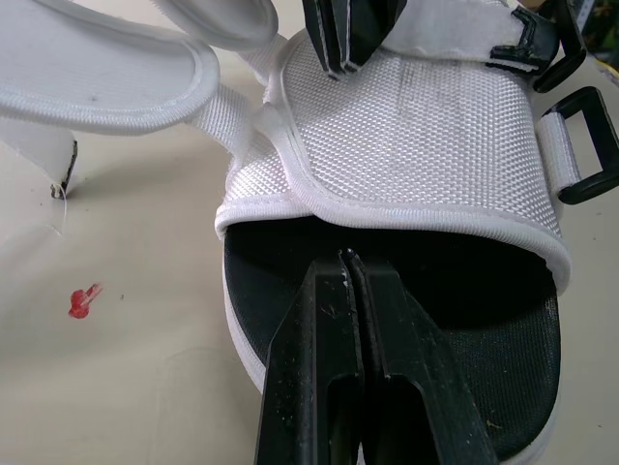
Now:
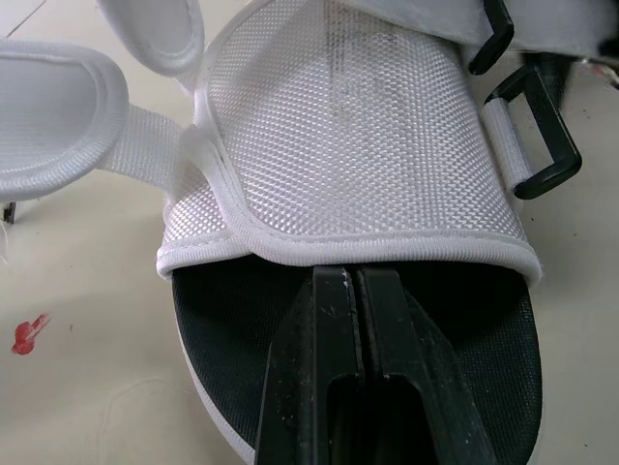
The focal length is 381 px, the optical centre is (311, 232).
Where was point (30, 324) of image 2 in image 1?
[84, 291]
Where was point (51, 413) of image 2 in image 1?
[107, 370]
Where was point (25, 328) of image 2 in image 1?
[80, 295]
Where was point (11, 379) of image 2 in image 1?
[69, 338]
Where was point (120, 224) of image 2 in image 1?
[165, 206]
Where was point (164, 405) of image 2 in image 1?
[211, 370]
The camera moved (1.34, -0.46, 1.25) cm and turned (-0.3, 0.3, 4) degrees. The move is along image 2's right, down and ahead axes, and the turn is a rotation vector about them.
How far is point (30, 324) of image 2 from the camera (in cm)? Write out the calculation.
In image 1: (84, 291)
Lens distortion: small
Without the rotation = (84, 291) rotated by (0.3, -0.3, -4) degrees = (86, 305)
Parallax in x = 86 - 30 = 56 px
Pixels from centre = 86 - 311 = -225 px
Depth = (focal length * move right - pixels from centre * move ahead) / parallax = (381 * 1.34 - (-225) * 1.25) / 56 = (510.54 - (-281.25)) / 56 = 791.79 / 56 = 14.1 cm
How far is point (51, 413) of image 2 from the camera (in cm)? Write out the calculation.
In image 1: (107, 370)
Lens distortion: small
Without the rotation = (107, 370) rotated by (0.3, -0.3, -4) degrees = (115, 382)
Parallax in x = 115 - 51 = 64 px
Pixels from centre = 115 - 311 = -196 px
Depth = (focal length * move right - pixels from centre * move ahead) / parallax = (381 * 1.34 - (-196) * 1.25) / 64 = (510.54 - (-245)) / 64 = 755.54 / 64 = 11.8 cm
